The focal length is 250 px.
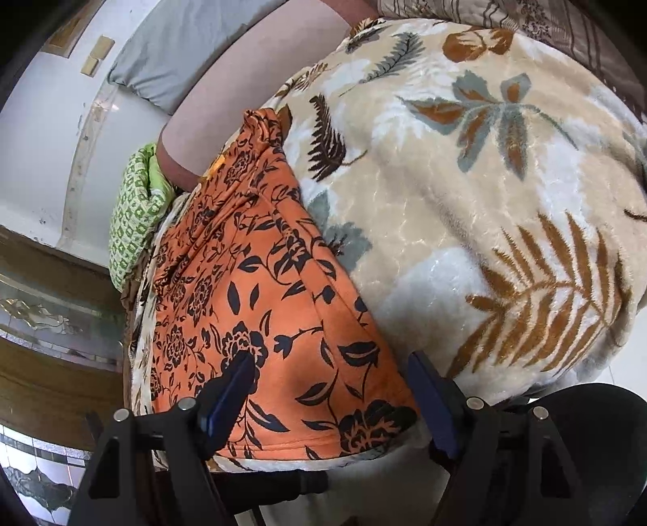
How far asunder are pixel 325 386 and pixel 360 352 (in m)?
0.039

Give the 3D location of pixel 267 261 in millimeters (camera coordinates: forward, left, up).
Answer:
(221, 54, 22)

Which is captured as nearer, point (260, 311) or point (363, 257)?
point (363, 257)

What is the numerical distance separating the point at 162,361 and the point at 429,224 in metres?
0.457

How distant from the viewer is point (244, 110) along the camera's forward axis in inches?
20.29

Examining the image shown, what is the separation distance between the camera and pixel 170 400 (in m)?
0.324

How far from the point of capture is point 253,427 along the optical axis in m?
0.198

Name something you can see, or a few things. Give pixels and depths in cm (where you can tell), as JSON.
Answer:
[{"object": "wooden cabinet", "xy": [48, 364]}, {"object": "grey pillow", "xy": [194, 44]}, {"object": "blanket", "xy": [485, 170], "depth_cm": 12.9}]

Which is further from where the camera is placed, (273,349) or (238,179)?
(238,179)

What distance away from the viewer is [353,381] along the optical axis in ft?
0.489

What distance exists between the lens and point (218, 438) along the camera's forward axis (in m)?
0.066

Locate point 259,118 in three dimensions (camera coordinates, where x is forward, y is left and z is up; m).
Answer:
(0.333, 0.112, 0.274)

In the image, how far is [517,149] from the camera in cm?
11.4

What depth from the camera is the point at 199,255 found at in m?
0.394

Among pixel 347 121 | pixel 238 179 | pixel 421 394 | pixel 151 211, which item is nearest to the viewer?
pixel 421 394

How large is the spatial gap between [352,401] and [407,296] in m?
0.076

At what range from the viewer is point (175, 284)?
0.434 m

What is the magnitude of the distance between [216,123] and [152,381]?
658mm
